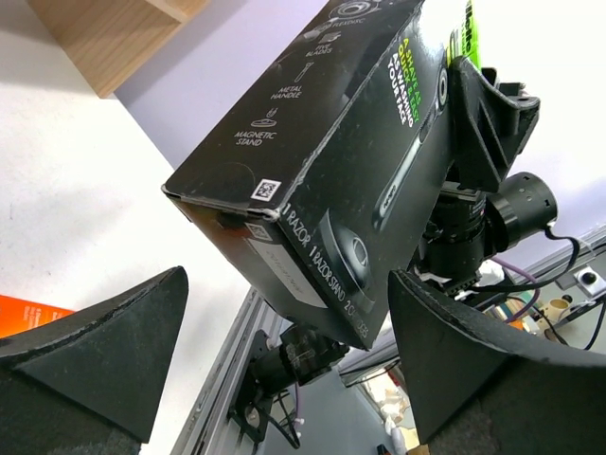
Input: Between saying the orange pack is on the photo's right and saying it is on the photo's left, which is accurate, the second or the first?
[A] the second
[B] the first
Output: A
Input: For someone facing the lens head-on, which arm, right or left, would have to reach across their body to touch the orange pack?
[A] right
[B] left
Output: B
